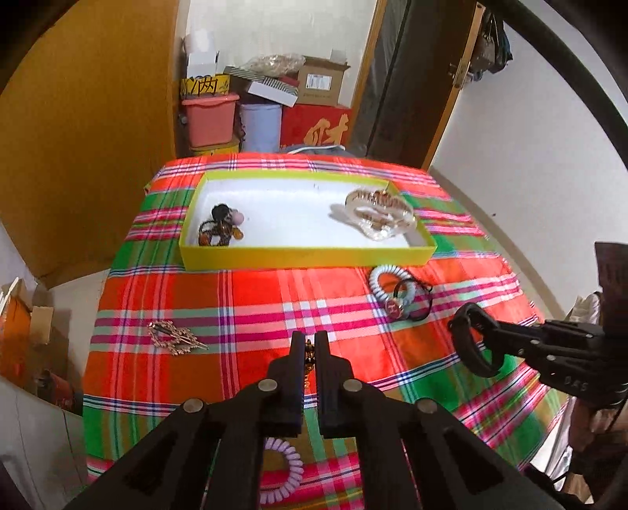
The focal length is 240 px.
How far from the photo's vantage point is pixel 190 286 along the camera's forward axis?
0.21m

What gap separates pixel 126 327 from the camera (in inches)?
6.59

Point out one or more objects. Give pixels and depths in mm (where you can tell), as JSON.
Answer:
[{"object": "black bracelet", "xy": [469, 341]}, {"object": "lilac coil tie", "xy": [283, 475]}, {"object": "gold leaf hair clip", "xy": [175, 337], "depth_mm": 174}, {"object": "yellow tray", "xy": [306, 257], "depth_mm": 234}, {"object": "gold chain", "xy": [310, 359]}]

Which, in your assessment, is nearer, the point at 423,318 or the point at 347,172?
the point at 423,318

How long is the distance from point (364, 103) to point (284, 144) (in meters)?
0.91

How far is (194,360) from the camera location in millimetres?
167

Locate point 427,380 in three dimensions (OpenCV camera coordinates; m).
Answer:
(0.105, 0.097, 0.186)

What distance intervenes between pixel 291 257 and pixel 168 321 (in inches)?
5.11

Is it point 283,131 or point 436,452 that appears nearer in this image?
point 436,452

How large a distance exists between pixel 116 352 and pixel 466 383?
1.072 feet

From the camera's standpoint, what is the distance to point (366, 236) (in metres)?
0.30

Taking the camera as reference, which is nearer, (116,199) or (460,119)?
(116,199)

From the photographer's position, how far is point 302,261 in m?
0.24

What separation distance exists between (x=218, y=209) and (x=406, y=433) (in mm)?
264

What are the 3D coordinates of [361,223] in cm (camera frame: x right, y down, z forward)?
(6.2, -6.2, 29.3)

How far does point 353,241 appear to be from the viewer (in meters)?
0.29

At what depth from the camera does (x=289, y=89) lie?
80.4 centimetres

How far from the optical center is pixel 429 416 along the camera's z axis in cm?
5.5
